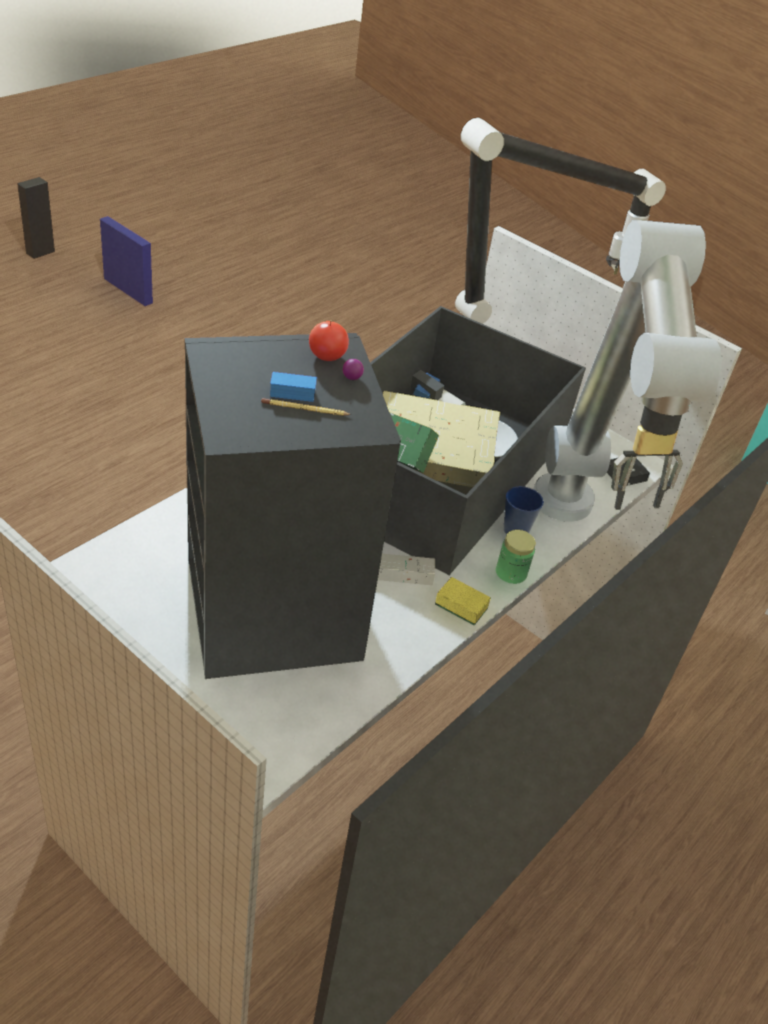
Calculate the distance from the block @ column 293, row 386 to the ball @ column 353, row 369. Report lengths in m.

0.11 m.

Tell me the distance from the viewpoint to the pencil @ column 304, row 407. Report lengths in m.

1.64 m.

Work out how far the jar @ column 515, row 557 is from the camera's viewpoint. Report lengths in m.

2.11 m.

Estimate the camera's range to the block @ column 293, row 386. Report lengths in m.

1.65 m.

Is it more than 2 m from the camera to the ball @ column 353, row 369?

No.

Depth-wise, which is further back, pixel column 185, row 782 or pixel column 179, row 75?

Pixel column 179, row 75.

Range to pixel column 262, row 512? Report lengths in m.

1.64 m.

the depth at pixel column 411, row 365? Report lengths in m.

2.54 m.

